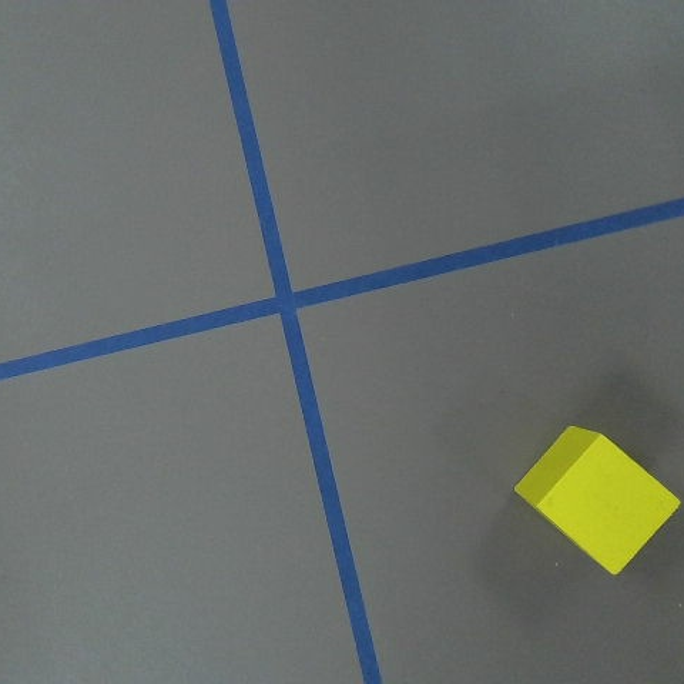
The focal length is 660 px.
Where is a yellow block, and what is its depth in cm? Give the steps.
Position in the image: (593, 492)
Opposite edges: (565, 532), (630, 458)
Apparent size = √((630 − 565)² + (532 − 458)²) = 98 px
Actual size ≈ 4.9 cm
Distance from the camera = focal length × actual size ÷ apparent size = 660 × 4.9 ÷ 98 = 33.0 cm
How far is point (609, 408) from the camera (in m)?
0.38
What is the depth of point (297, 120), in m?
0.40
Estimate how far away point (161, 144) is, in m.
0.41
